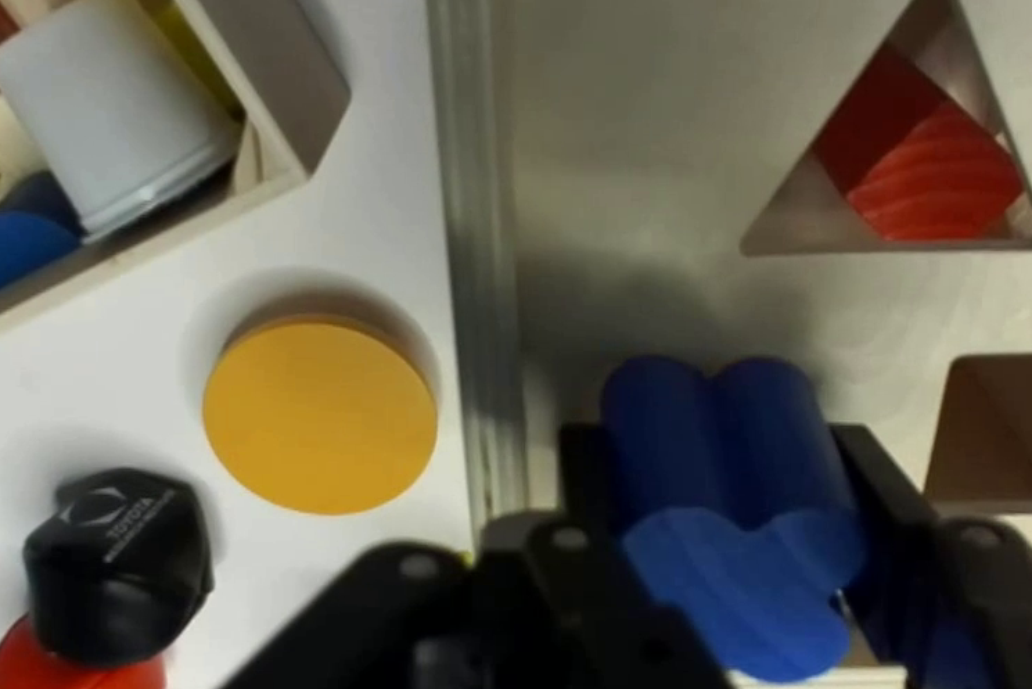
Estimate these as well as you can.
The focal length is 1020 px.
To sit at the horizontal centre of the frame, the low wooden tray at (254,43) should move right.
Toward the low wooden tray at (254,43), the orange disc must move in the image in this vertical direction: up.
